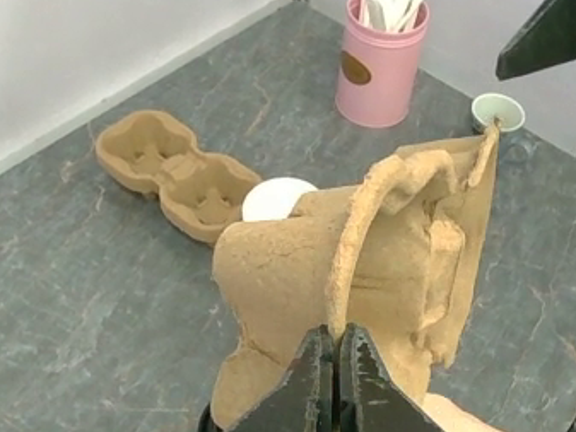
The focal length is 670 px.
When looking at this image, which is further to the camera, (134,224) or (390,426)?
(134,224)

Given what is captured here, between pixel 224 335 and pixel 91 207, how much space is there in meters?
0.241

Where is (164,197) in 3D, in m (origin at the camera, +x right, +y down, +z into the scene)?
(-0.135, -0.020, 0.761)

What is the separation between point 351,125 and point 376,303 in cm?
73.9

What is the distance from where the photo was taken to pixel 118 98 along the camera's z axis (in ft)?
3.127

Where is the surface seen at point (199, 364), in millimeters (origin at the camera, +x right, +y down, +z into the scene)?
(-91, 155, 698)

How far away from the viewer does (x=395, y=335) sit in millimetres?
223

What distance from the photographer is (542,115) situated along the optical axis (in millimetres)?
961

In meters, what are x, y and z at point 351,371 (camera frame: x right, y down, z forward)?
(0.011, 0.026, 0.110)

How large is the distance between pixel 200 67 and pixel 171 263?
353 millimetres

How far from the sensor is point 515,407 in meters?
0.674

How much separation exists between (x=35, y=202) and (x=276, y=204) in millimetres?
322

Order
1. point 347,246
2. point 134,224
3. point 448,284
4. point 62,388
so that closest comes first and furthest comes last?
1. point 347,246
2. point 448,284
3. point 62,388
4. point 134,224

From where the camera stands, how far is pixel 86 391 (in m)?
0.675

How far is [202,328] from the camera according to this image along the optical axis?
0.723m

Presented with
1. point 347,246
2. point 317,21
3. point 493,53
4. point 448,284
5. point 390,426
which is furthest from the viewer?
point 317,21

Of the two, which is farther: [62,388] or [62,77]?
[62,77]

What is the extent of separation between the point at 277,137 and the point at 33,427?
468 millimetres

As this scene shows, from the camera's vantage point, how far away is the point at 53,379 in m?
0.682

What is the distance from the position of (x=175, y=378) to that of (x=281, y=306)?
1.789 ft

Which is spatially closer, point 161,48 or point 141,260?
point 141,260

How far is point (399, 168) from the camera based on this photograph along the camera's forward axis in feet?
0.540

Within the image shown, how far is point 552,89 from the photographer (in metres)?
0.930
